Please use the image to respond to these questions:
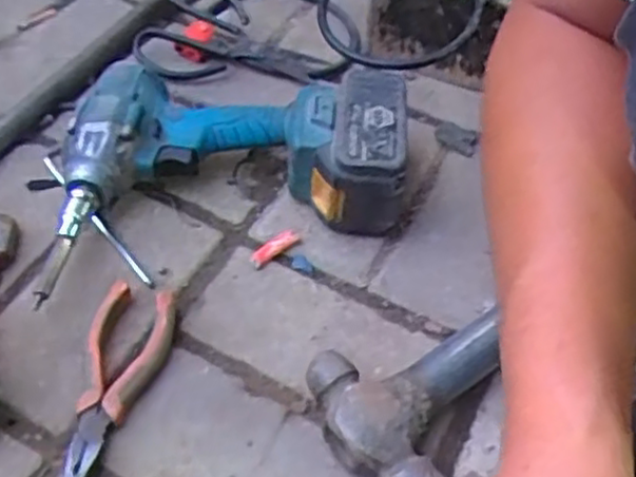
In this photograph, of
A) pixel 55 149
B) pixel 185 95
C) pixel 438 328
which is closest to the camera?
pixel 438 328

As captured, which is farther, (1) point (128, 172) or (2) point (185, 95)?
(2) point (185, 95)

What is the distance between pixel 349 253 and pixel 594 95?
270 millimetres

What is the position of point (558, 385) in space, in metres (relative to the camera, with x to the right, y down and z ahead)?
(0.079, 0.048, 0.260)

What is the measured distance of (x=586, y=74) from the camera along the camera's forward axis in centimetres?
32.8

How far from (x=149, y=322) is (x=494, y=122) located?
27.5 cm

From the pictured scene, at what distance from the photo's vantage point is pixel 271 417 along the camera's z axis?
18.93 inches

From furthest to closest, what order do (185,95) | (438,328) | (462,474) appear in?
(185,95) → (438,328) → (462,474)

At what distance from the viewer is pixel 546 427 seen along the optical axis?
25.4 centimetres

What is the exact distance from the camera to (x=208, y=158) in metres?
0.593

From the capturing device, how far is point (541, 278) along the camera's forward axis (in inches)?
11.39

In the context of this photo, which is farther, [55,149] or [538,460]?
[55,149]

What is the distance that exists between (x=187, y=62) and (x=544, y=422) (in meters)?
0.496

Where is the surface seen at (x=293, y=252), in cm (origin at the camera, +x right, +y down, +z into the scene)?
(-1.8, 1.0, 56.0)

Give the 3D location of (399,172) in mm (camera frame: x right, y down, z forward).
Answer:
(55, -45, 529)

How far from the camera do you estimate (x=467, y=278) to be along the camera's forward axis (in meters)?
0.564

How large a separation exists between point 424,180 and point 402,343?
15.5cm

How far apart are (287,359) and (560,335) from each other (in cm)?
26.4

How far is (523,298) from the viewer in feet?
0.948

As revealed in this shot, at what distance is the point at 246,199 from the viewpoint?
593mm

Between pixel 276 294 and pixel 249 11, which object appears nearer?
pixel 276 294

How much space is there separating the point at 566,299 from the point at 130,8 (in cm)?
55.9

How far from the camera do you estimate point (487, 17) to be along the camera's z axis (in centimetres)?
64.4
